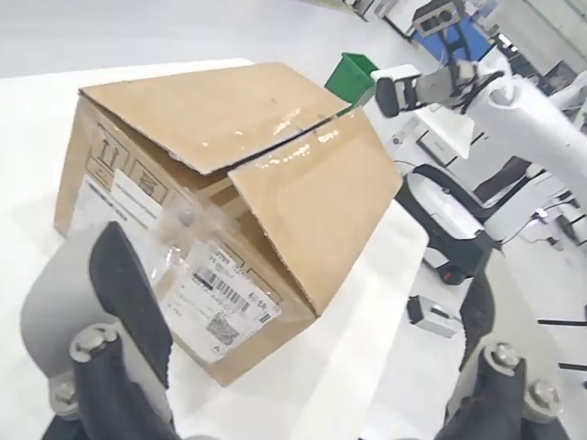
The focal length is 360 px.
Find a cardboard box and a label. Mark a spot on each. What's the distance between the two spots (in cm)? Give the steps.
Cardboard box: at (254, 144), depth ≈ 29.1 cm
Label: at (214, 309), depth ≈ 29.3 cm
Difference in the image plane ≈ 13.9 cm
Depth difference = 29.3 − 29.1 = 0.2 cm
Total distance = √(difference in the image plane² + depth difference²) = √(13.9² + 0.2²) = 13.9 cm
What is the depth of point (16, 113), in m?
0.393
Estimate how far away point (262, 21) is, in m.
2.909
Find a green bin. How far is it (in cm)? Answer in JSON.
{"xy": [351, 81], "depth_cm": 203.1}
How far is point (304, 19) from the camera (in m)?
3.630
